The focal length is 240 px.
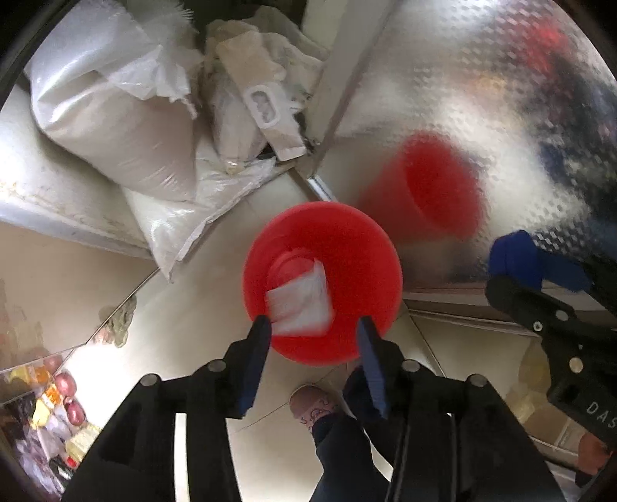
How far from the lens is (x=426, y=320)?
1.495 ft

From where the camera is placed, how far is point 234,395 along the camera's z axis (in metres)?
0.068

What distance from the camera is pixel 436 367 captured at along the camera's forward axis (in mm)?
554

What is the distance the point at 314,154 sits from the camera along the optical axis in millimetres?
382

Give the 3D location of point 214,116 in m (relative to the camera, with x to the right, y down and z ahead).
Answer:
(-0.158, -0.230, 0.305)

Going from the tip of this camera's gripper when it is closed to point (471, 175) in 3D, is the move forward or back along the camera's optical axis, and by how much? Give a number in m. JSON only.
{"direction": "forward", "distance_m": 0.048}

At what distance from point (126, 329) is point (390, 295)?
622mm

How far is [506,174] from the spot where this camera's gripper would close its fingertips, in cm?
20.0

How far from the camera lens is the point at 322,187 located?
0.483 m

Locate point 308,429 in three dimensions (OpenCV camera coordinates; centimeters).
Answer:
(-1.1, 45.9, 51.2)

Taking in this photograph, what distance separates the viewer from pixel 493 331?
26.5 cm

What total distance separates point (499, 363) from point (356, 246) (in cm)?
34.1

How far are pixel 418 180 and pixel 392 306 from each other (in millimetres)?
177

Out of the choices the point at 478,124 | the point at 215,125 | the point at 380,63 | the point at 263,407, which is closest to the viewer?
the point at 478,124

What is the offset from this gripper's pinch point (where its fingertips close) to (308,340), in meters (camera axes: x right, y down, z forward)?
(-0.006, 0.096, 0.232)

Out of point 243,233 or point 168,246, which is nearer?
point 168,246

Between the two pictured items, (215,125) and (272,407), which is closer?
(215,125)

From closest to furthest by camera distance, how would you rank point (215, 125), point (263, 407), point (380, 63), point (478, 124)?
point (478, 124), point (380, 63), point (215, 125), point (263, 407)

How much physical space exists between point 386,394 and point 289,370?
510mm

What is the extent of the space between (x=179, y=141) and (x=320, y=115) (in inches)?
8.13

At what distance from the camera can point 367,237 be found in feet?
1.145

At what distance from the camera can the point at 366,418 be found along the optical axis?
0.375 m

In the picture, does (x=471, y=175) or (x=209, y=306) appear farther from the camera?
(x=209, y=306)

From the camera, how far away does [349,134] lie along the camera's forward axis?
11.68 inches

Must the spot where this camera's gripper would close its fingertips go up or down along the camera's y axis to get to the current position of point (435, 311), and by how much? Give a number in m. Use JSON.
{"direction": "down", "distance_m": 0.066}

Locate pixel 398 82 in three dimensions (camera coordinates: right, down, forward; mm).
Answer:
(86, -175, 173)

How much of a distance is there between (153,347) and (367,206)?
0.595 m
